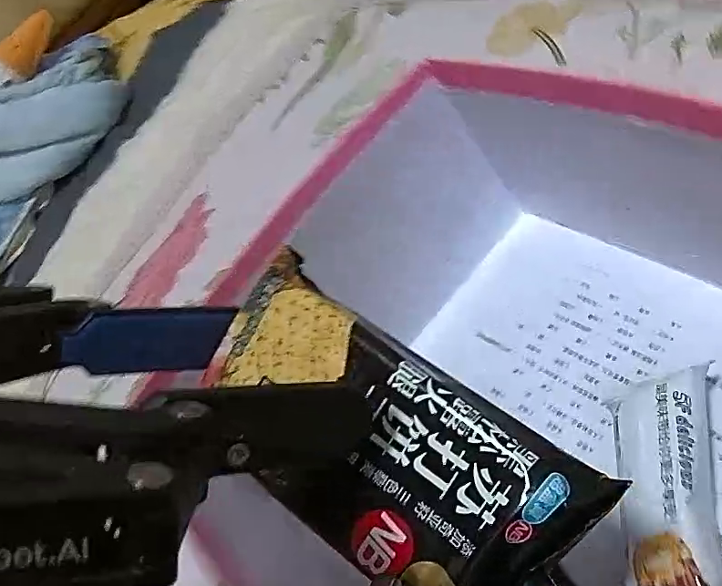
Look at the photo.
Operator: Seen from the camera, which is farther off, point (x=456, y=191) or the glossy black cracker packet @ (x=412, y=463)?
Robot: point (x=456, y=191)
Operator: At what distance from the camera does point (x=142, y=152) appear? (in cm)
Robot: 73.8cm
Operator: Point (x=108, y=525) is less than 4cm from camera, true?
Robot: nope
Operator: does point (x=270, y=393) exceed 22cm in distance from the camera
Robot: nope
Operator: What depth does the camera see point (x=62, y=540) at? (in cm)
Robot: 8.6cm
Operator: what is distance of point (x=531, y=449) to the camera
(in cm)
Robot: 14.0cm
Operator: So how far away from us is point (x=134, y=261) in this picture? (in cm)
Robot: 60.4cm
